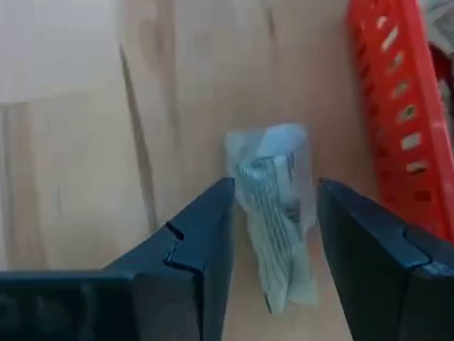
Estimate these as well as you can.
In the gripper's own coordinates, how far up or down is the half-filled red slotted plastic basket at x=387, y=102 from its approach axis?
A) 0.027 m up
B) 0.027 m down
A
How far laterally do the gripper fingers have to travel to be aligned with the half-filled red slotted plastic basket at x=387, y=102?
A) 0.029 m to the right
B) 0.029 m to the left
A
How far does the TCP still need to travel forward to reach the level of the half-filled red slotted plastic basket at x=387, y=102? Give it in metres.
0.007 m
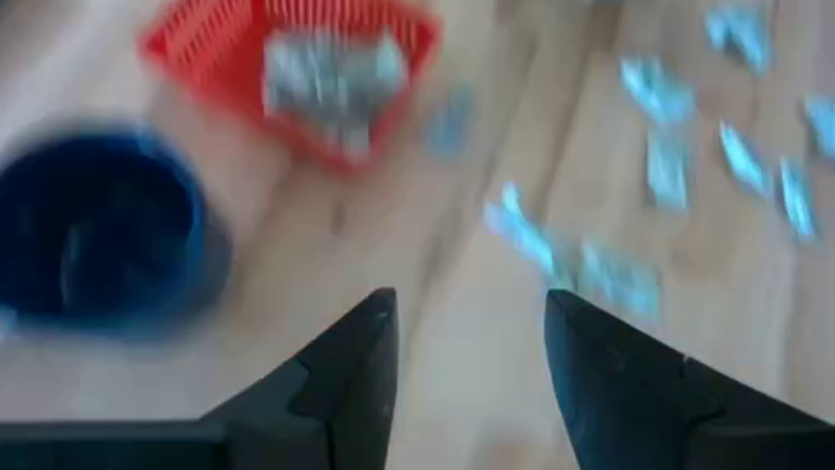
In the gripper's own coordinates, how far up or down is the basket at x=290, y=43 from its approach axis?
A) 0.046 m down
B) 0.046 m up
B
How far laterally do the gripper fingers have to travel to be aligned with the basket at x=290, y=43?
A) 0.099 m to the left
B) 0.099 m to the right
A
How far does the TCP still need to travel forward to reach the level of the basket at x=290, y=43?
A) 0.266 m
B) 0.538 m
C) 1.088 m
A
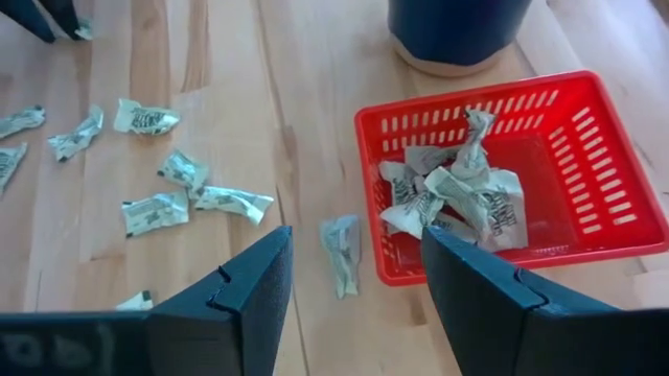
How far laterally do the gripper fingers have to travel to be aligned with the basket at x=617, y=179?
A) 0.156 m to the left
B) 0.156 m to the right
B
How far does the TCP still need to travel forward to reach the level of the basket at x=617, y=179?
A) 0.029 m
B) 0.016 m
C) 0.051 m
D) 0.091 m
D
